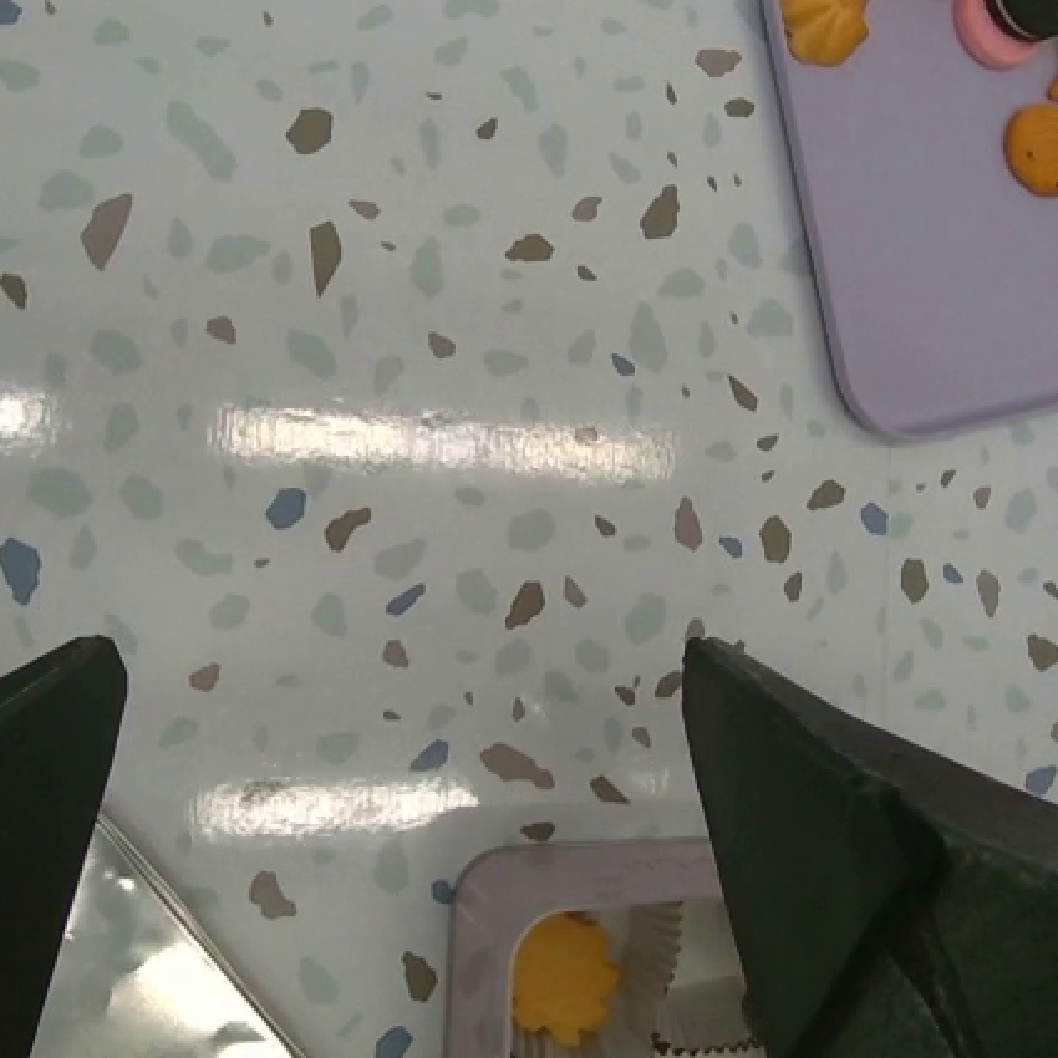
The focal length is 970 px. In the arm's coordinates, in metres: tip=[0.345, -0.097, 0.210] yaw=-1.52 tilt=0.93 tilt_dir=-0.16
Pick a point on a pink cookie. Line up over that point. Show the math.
Pink cookie: at (997, 51)
Spot straight below the gripper: (271, 599)
Gap right in the picture ≈ 0.309 m
Gap up in the picture ≈ 0.236 m
Picture right, in the arm's axes = (cos(yaw), sin(yaw)) = (cos(-1.52), sin(-1.52)) = (0.051, -0.999)
Picture up, in the arm's axes = (-sin(yaw), cos(yaw)) = (0.999, 0.051)
Move = gap right · picture right + gap up · picture up = 0.309 · (0.051, -0.999) + 0.236 · (0.999, 0.051) = (0.252, -0.297) m
Goal = tip + move = (0.345, -0.097) + (0.252, -0.297) = (0.597, -0.394) m
Length of the move = √(0.252² + (-0.297)²) = 0.390 m
Lined up before moving (within 0.02 m)? 0.390 ≥ 0.02, so no
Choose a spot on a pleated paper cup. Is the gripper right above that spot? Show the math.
Pleated paper cup: at (643, 934)
Spot straight below the gripper: (271, 599)
Gap right in the picture ≈ 0.132 m
Gap up in the picture ≈ -0.122 m
Picture right, in the arm's axes = (cos(yaw), sin(yaw)) = (cos(-1.52), sin(-1.52)) = (0.051, -0.999)
Picture up, in the arm's axes = (-sin(yaw), cos(yaw)) = (0.999, 0.051)
Move = gap right · picture right + gap up · picture up = 0.132 · (0.051, -0.999) + (-0.122) · (0.999, 0.051) = (-0.115, -0.138) m
Goal = tip + move = (0.345, -0.097) + (-0.115, -0.138) = (0.230, -0.235) m
Length of the move = √((-0.115)² + (-0.138)²) = 0.180 m
Lined up (within 0.02 m)? 0.180 ≥ 0.02, so no
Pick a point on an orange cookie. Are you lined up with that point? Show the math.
Orange cookie: at (1046, 150)
Spot straight below the gripper: (271, 599)
Gap right in the picture ≈ 0.339 m
Gap up in the picture ≈ 0.195 m
Picture right, in the arm's axes = (cos(yaw), sin(yaw)) = (cos(-1.52), sin(-1.52)) = (0.051, -0.999)
Picture up, in the arm's axes = (-sin(yaw), cos(yaw)) = (0.999, 0.051)
Move = gap right · picture right + gap up · picture up = 0.339 · (0.051, -0.999) + 0.195 · (0.999, 0.051) = (0.212, -0.329) m
Goal = tip + move = (0.345, -0.097) + (0.212, -0.329) = (0.557, -0.426) m
Length of the move = √(0.212² + (-0.329)²) = 0.391 m
Lined up (within 0.02 m)? 0.391 ≥ 0.02, so no
